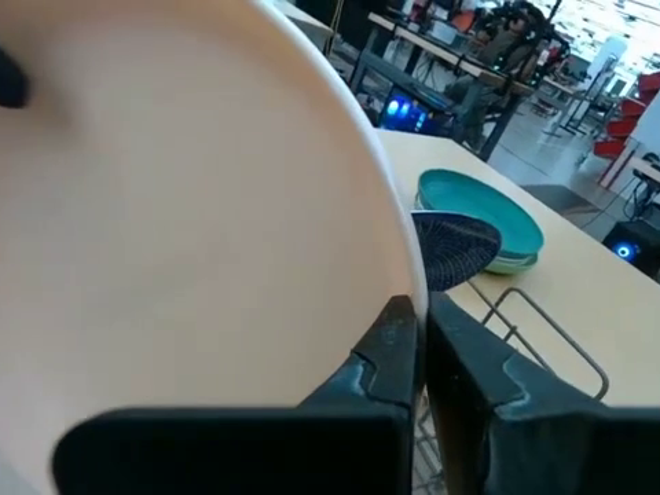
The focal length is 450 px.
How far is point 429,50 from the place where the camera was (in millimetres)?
3443

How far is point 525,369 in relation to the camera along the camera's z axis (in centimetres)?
6.6

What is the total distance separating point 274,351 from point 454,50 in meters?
3.688

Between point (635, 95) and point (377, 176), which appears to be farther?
point (635, 95)

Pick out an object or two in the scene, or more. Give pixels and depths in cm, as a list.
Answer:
- peach-pink plate (139, 248): 14.4 cm

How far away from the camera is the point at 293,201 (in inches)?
4.88

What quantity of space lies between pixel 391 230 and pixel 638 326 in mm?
880

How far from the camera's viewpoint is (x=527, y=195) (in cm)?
125.6

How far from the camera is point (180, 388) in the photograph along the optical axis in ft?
0.476

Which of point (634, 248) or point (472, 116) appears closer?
point (634, 248)

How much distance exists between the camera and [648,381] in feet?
2.053

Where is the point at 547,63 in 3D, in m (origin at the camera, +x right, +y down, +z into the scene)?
(1.814, -1.529, 3.545)

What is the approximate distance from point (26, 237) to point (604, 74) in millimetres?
5864

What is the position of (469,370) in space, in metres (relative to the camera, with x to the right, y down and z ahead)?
(0.022, 0.019, 0.068)

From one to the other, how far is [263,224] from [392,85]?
3520mm

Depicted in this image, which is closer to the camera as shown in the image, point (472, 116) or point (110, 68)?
point (110, 68)

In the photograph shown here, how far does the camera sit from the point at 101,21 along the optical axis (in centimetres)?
12.1

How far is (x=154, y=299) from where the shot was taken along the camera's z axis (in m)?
0.147
